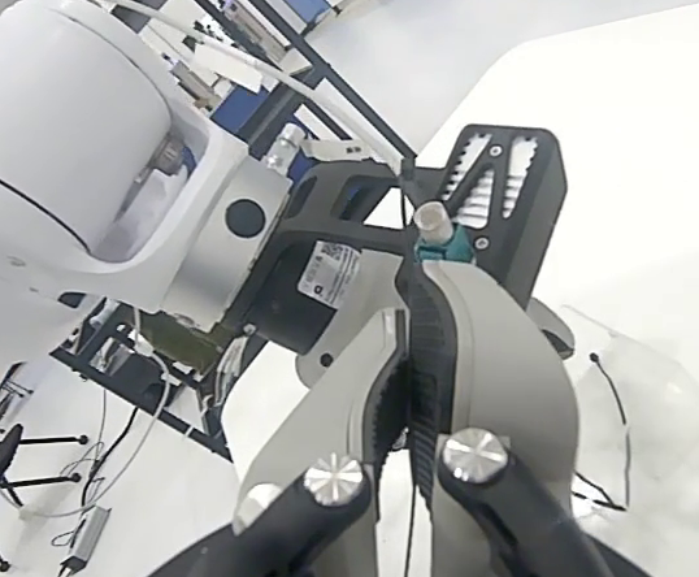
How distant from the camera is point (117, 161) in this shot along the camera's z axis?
0.237 m

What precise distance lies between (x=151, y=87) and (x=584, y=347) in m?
0.281

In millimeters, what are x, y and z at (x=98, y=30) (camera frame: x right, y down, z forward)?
(-89, -94, 232)

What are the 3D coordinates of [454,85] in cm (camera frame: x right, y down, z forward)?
(55.6, -99.6, 304.1)

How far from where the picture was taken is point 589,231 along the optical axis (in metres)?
0.441

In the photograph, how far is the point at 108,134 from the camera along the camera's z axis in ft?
0.766

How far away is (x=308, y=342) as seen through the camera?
26.0cm

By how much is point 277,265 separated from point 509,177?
9.8cm

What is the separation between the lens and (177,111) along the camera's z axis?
10.16 inches

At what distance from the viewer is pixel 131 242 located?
25.2cm

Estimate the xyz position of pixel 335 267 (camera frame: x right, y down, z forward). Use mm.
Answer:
(-1, -9, 258)

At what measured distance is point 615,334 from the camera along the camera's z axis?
1.180ft

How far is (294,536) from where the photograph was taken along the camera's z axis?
7.5 cm

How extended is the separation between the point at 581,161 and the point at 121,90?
394 millimetres

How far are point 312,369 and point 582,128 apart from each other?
399mm

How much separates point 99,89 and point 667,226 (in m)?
0.335

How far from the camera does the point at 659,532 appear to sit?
0.266 m

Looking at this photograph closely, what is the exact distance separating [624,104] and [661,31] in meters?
0.090
